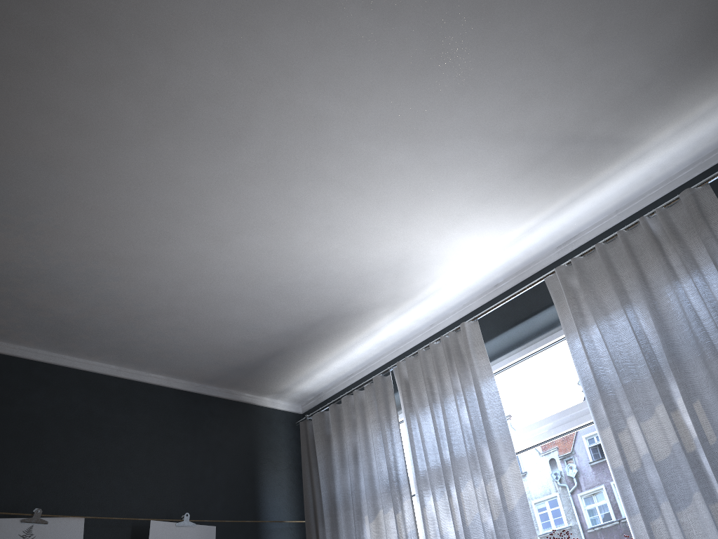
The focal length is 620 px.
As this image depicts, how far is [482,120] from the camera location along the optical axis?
2.49 meters

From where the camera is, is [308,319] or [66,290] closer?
[66,290]

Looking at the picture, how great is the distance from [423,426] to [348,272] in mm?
939

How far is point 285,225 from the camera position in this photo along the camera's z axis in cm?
288

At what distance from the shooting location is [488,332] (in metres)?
3.52

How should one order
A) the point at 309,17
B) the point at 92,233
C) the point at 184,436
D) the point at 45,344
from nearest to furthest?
1. the point at 309,17
2. the point at 92,233
3. the point at 45,344
4. the point at 184,436

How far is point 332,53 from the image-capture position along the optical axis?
2146 millimetres

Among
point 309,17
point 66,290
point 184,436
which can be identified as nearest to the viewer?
point 309,17

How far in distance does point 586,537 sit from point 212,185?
7.81 ft

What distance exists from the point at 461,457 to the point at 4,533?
222cm

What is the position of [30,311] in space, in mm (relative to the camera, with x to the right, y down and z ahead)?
(-1691, 167, 3200)

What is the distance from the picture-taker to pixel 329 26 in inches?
81.1

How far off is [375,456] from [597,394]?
1.44m

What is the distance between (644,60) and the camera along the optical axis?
2336 millimetres

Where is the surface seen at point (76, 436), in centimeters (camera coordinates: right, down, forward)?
(-157, 87, 345)

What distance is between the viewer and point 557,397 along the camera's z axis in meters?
3.31

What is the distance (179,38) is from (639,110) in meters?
1.81

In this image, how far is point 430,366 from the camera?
11.6 feet

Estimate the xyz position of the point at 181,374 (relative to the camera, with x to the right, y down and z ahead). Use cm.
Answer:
(-113, 61, 398)

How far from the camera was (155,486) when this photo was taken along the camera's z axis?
3606 mm

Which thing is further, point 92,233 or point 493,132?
point 92,233

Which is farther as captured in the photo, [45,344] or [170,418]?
[170,418]

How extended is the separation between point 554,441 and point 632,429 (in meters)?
0.72
